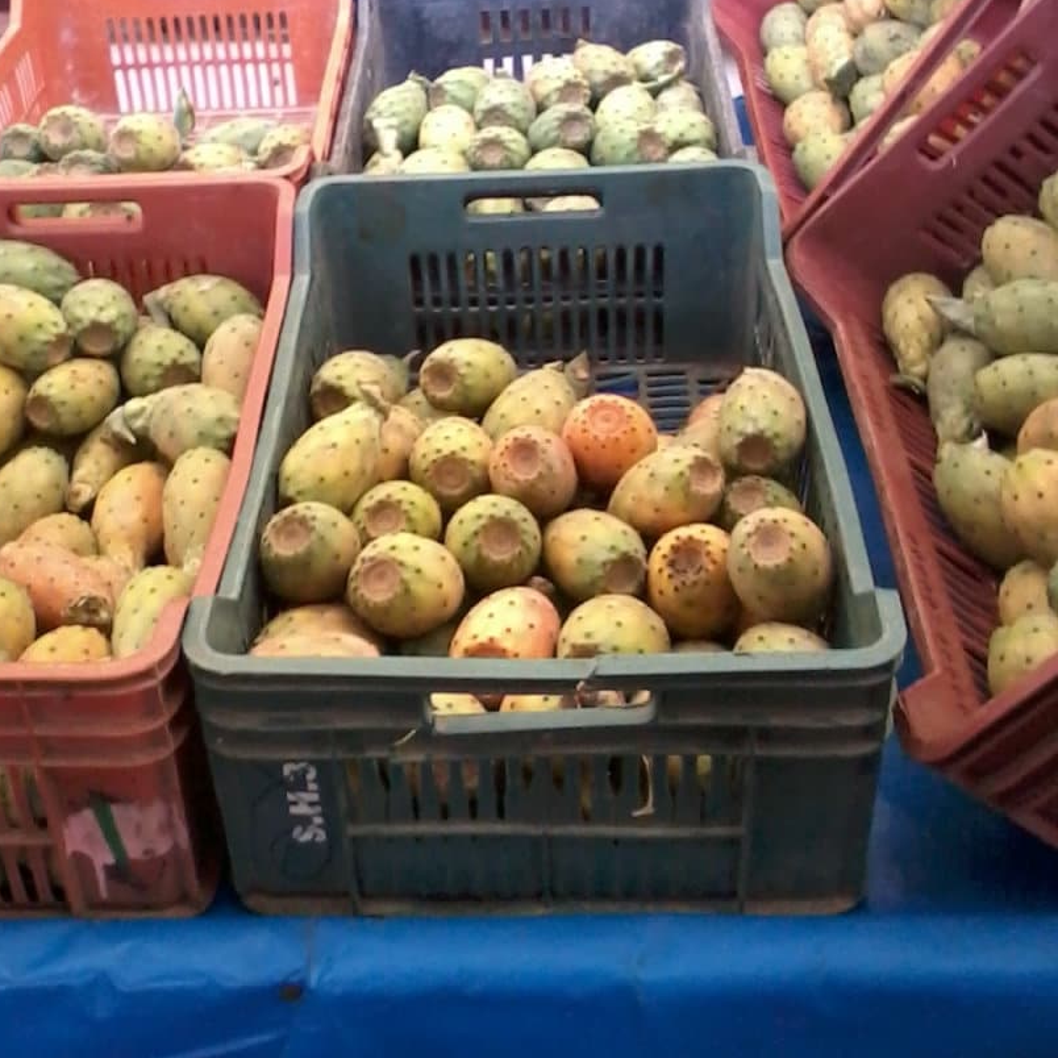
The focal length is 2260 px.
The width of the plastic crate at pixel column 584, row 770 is 0.35 metres.
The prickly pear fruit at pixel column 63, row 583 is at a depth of 1.20 metres.
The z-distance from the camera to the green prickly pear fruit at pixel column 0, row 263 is 1.40 metres.
